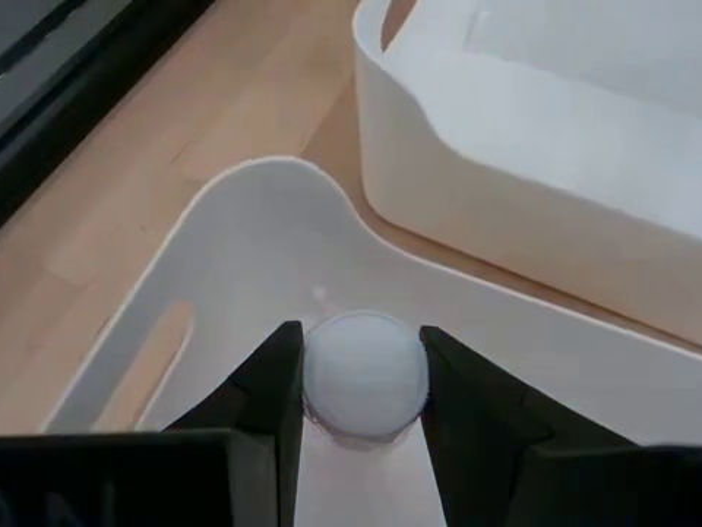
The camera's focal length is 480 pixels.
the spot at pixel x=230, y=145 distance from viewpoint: 21.5 centimeters
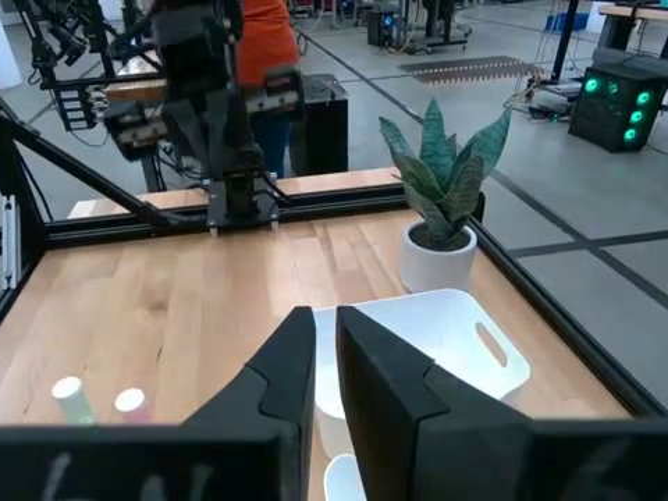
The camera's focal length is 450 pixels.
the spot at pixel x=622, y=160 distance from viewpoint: 319.2 centimeters
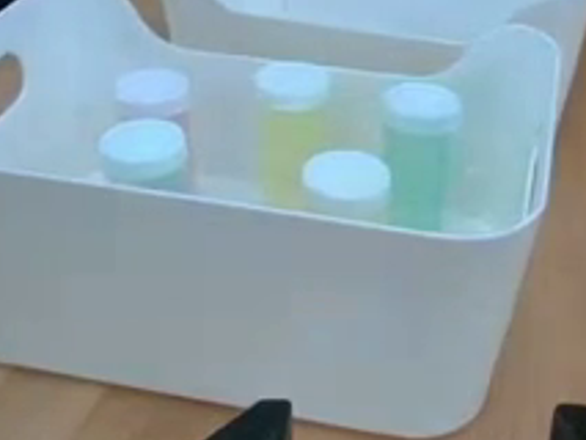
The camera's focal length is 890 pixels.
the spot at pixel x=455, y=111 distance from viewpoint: 30.6 centimeters
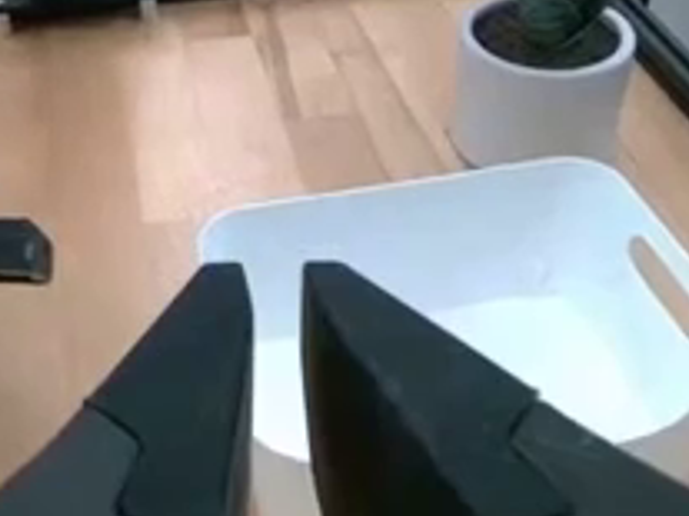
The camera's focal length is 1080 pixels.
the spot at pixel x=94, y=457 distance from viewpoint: 6.7 centimeters
